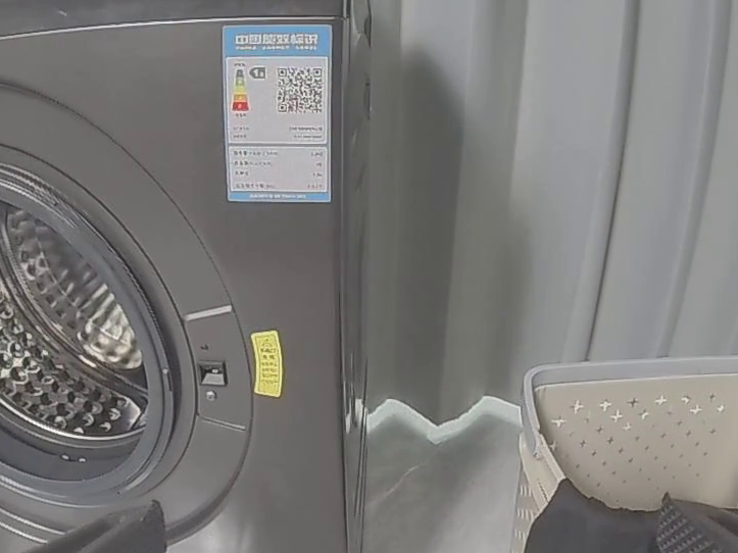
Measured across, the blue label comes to 6.7 centimeters.
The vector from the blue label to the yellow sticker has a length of 17.2 centimeters.
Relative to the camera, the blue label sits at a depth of 31.7 centimeters.
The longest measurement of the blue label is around 11.0 centimeters.
